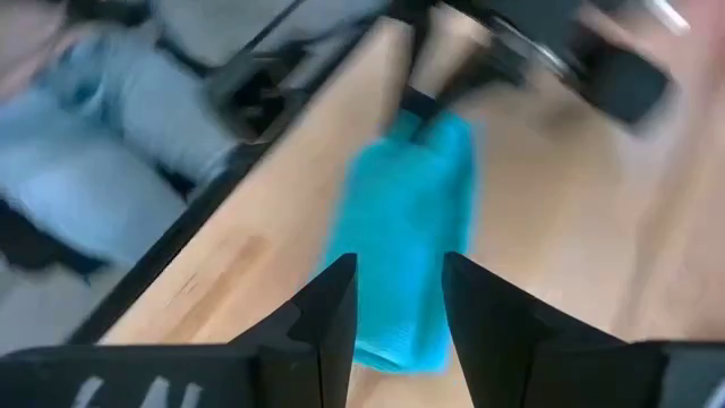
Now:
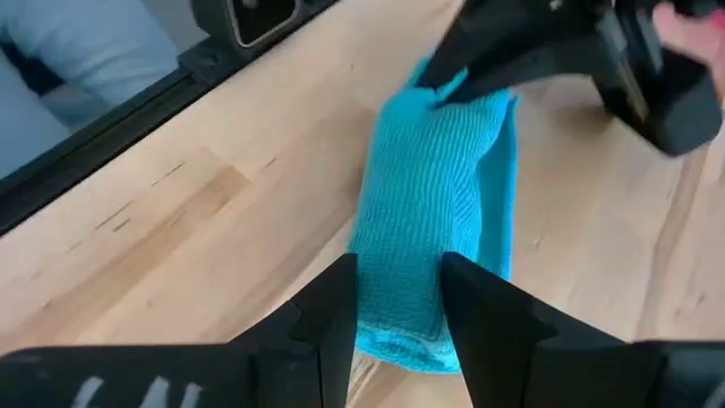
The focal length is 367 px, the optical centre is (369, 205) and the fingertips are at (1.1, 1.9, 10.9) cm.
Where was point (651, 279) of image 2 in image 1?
[637, 265]
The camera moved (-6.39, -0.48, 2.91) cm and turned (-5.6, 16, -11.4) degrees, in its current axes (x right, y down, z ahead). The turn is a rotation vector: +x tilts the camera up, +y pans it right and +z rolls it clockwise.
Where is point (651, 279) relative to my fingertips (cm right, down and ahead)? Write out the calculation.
Match in image 1: (637, 265)
Lens distortion: small
With the camera's turn undone = (637, 265) rotated by (5.6, -16, 11.4) degrees = (491, 258)
Parallax in x = 491 - 651 = -160 px
Pixels from centre = 491 - 369 = 122 px
Depth = (focal length * move right - pixels from centre * move ahead) / parallax = (367 * (-6.39) - 122 * 2.91) / (-160) = (-2345.13 - 355.02) / (-160) = -2700.15 / (-160) = 16.9 cm
Right of the camera ~ 13.2 cm
Down from the camera ~ 3.5 cm
Offset = (right, down, depth) - fingertips = (13.2, 3.5, 16.9) - (1.1, 1.9, 10.9) = (12.1, 1.6, 6.0) cm
Would the fingertips close on that exact spot? no
